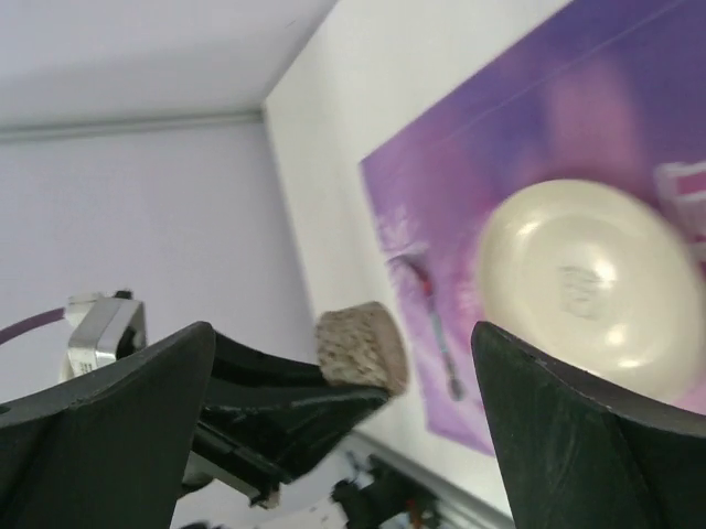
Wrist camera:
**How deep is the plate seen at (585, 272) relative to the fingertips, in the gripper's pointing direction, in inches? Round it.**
6 inches along the approach axis.

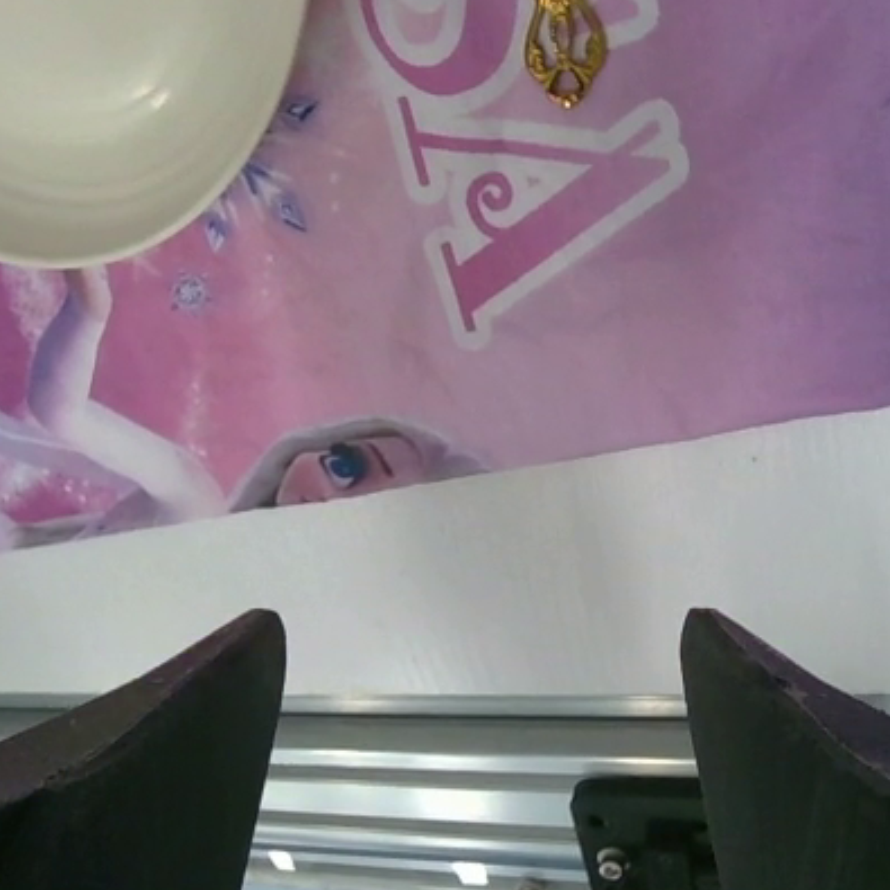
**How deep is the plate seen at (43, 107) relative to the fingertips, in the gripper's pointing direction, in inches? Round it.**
7 inches along the approach axis.

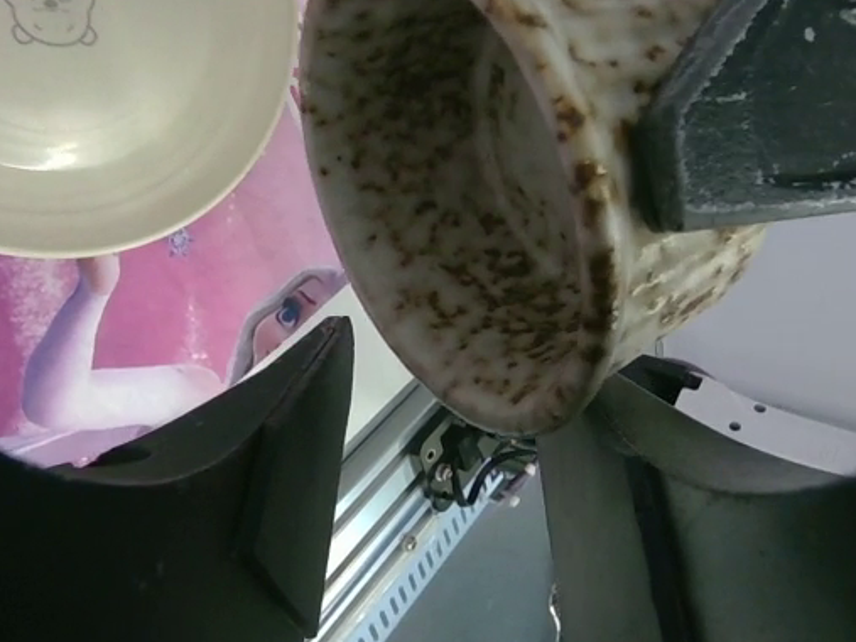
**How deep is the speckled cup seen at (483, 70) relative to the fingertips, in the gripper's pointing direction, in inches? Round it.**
1 inch along the approach axis.

